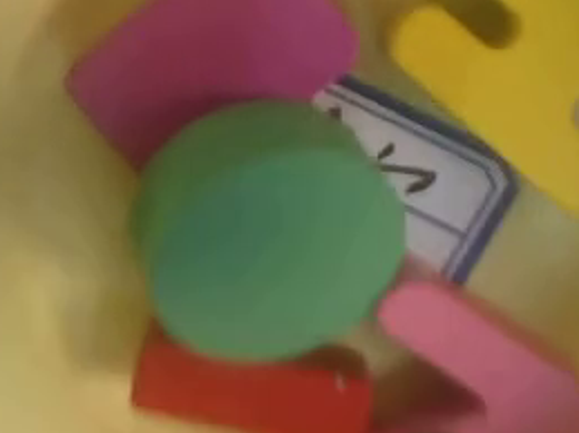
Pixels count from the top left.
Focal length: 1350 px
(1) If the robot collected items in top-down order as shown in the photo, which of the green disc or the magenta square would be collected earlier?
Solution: the magenta square
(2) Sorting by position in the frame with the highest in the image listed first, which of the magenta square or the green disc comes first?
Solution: the magenta square
